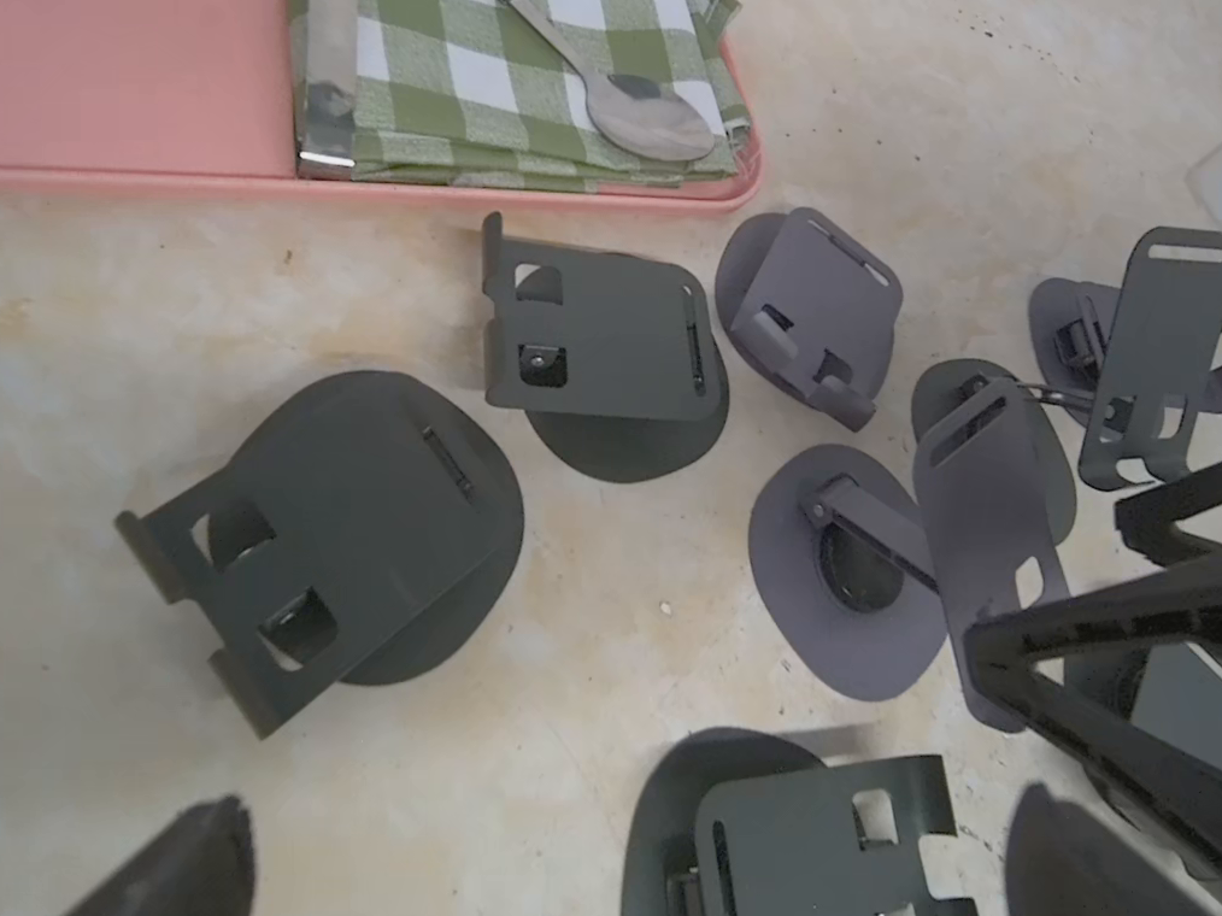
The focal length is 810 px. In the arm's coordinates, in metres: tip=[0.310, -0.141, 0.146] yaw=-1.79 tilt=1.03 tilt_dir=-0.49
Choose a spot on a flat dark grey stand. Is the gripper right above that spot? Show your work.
Flat dark grey stand: at (803, 894)
Where the gripper would land: (401, 837)
Offset right in the picture ≈ 0.104 m
Offset up in the picture ≈ -0.014 m
Picture right, in the arm's axes = (cos(yaw), sin(yaw)) = (cos(-1.79), sin(-1.79)) = (-0.217, -0.976)
Picture up, in the arm's axes = (-sin(yaw), cos(yaw)) = (0.976, -0.217)
Move = offset right * picture right + offset up * picture up = 0.104 * (-0.217, -0.976) + (-0.014) * (0.976, -0.217) = (-0.036, -0.098) m
Goal = tip + move = (0.310, -0.141) + (-0.036, -0.098) = (0.274, -0.239) m
Distance to move = sqrt((-0.036)^2 + (-0.098)^2) = 0.104 m
Lined up (within 0.02 m)? 0.104 >= 0.02, so no
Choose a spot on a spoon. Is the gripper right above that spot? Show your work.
Spoon: at (651, 119)
Where the gripper would land: (401, 837)
Offset right in the picture ≈ 0.063 m
Offset up in the picture ≈ 0.223 m
Picture right, in the arm's axes = (cos(yaw), sin(yaw)) = (cos(-1.79), sin(-1.79)) = (-0.217, -0.976)
Picture up, in the arm's axes = (-sin(yaw), cos(yaw)) = (0.976, -0.217)
Move = offset right * picture right + offset up * picture up = 0.063 * (-0.217, -0.976) + 0.223 * (0.976, -0.217) = (0.204, -0.110) m
Goal = tip + move = (0.310, -0.141) + (0.204, -0.110) = (0.514, -0.251) m
Distance to move = sqrt(0.204^2 + (-0.110)^2) = 0.232 m
Lined up (within 0.02 m)? 0.232 >= 0.02, so no
